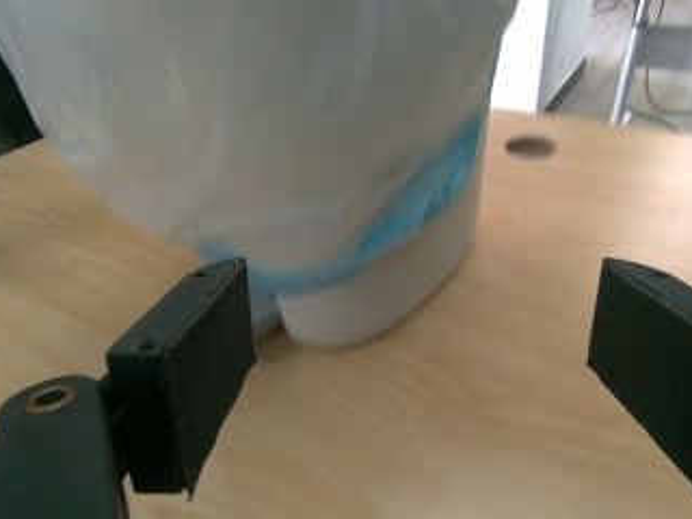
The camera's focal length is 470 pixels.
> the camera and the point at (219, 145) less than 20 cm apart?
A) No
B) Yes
B) Yes
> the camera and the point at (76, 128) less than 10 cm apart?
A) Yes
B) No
B) No
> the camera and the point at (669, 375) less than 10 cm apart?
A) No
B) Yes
B) Yes
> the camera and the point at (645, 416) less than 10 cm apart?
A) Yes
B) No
A) Yes
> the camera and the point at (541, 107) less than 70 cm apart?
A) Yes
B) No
B) No
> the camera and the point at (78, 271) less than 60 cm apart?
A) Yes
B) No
A) Yes
